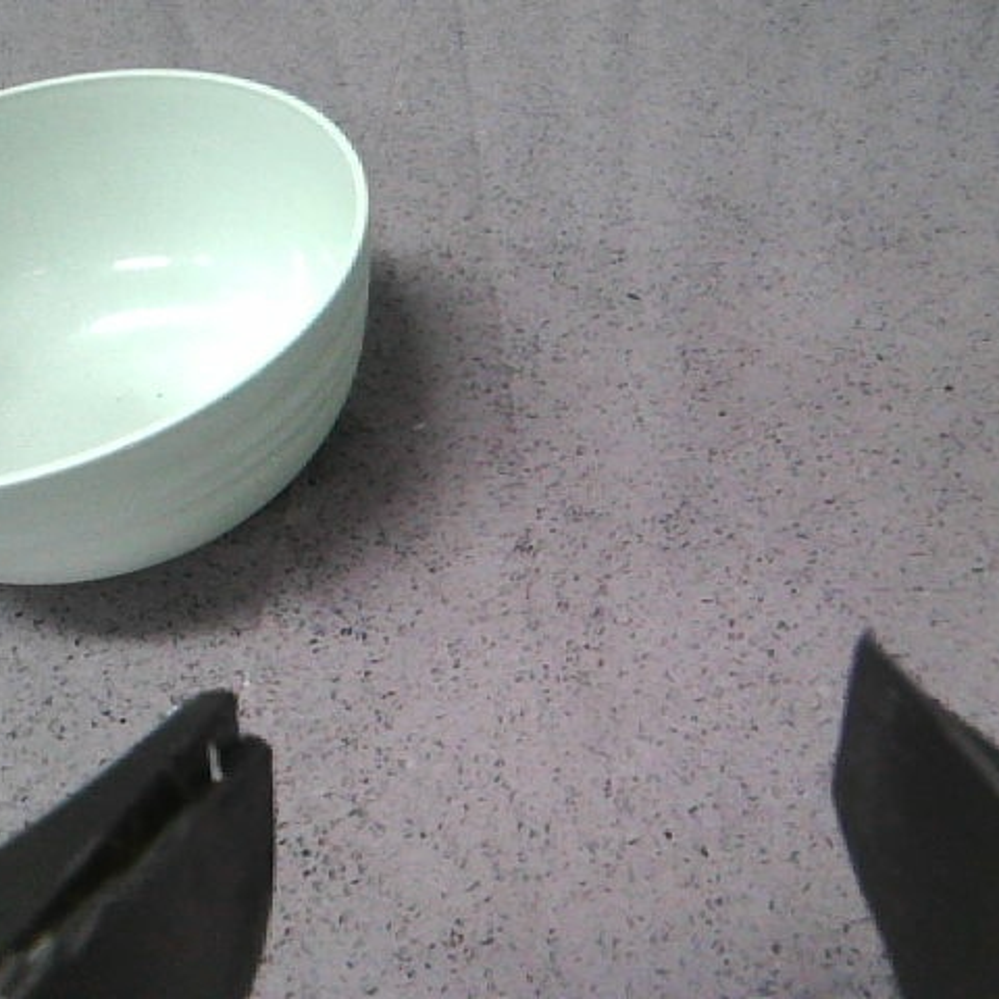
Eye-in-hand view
Question: Give the fingertip-relative position of the bowl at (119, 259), gripper frame.
Answer: left: 16.2 centimetres, up: 1.0 centimetres and forward: 30.2 centimetres

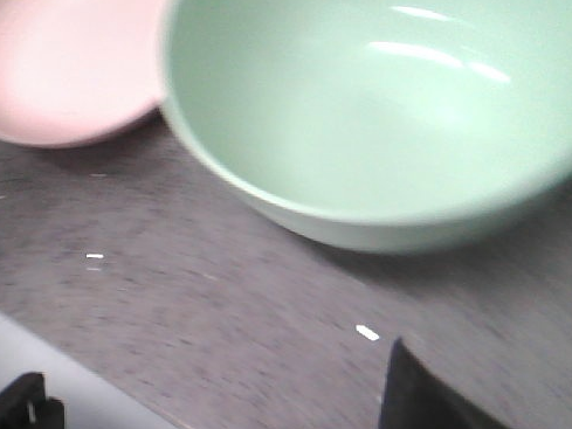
Question: Give the fingertip-relative position of the bowl at (393, 119), gripper frame.
Answer: right: 9.9 centimetres, up: 2.7 centimetres and forward: 23.0 centimetres

